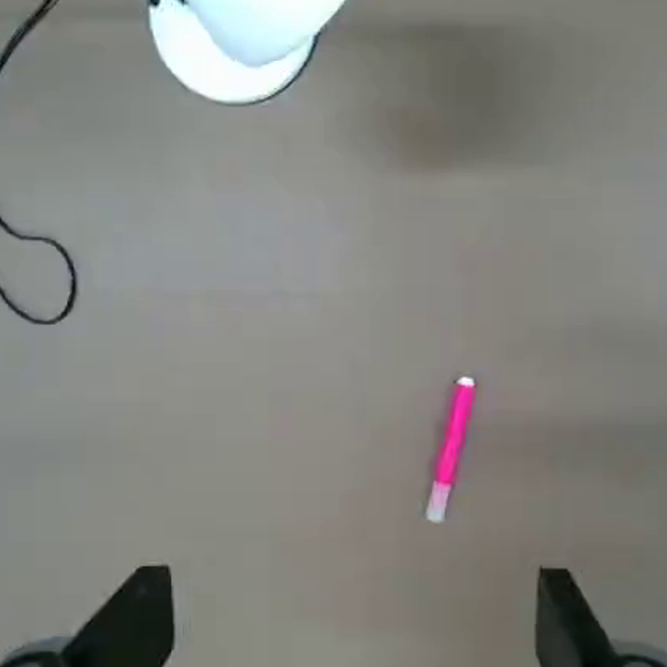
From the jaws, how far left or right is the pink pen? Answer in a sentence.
The lateral move that lines the hand up with the pink pen is 54 mm right.

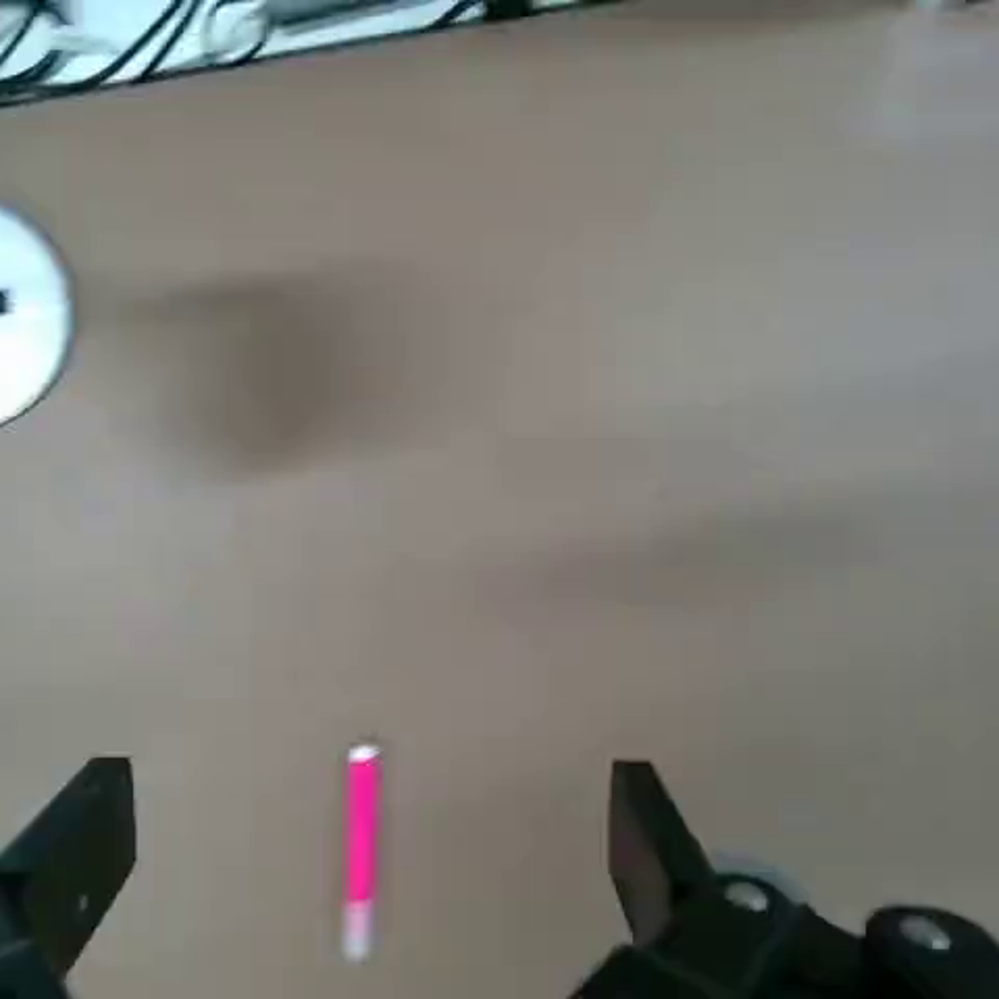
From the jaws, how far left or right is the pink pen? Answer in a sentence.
The lateral move that lines the hand up with the pink pen is 34 mm left.

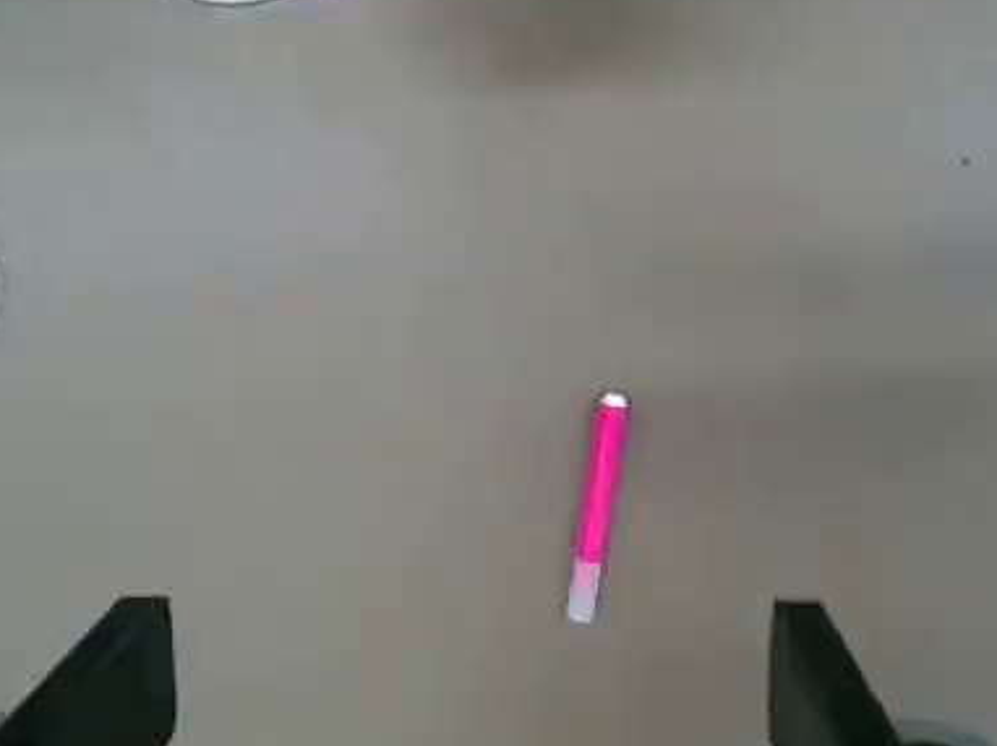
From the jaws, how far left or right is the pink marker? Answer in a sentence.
The lateral move that lines the hand up with the pink marker is 39 mm right.

